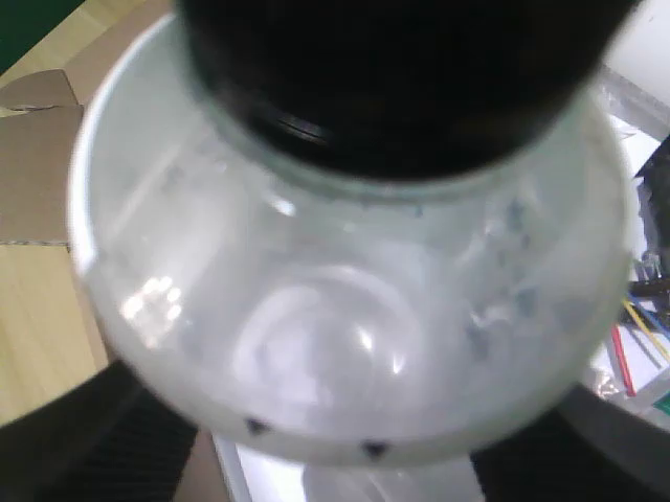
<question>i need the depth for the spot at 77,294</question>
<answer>14.9 in.</answer>
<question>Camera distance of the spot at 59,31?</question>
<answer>22.3 in.</answer>
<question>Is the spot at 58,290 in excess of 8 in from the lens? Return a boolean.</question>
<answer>True</answer>
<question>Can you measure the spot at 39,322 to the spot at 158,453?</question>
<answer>13.6 in.</answer>
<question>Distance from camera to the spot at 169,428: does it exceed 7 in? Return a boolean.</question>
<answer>False</answer>
